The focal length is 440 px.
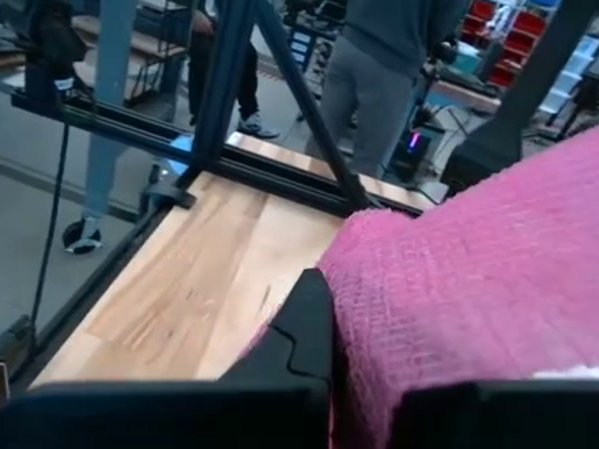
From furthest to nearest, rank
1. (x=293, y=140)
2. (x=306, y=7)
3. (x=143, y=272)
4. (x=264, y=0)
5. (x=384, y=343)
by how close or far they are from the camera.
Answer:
(x=293, y=140) > (x=306, y=7) > (x=264, y=0) > (x=143, y=272) > (x=384, y=343)

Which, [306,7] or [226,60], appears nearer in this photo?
[226,60]

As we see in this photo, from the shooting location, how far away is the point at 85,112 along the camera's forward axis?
2.016 ft

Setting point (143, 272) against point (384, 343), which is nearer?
point (384, 343)

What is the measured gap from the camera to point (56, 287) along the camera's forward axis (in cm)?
134.9

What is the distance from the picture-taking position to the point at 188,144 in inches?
23.93

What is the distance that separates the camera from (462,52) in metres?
2.154

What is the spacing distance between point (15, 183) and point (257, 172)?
1.544 m

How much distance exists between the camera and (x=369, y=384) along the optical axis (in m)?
0.068

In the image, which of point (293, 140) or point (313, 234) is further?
point (293, 140)

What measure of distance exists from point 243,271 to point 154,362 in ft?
0.480

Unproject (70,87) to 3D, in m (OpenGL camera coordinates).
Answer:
(-0.327, 0.195, -0.608)

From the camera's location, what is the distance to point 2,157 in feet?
6.009

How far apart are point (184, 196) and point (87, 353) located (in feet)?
0.817

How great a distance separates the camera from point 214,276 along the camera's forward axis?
1.408 ft

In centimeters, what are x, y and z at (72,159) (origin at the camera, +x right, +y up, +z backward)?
(-101.8, 29.0, -192.3)

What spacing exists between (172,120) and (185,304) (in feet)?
5.475

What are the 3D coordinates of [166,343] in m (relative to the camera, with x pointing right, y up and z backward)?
(-0.104, -0.093, -0.342)

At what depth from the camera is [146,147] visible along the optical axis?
613 mm

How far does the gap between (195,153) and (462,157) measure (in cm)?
35.2

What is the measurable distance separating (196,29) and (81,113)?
1312 mm

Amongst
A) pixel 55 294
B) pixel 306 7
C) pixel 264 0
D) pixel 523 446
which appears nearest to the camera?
pixel 523 446

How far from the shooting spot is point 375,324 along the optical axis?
0.074 metres
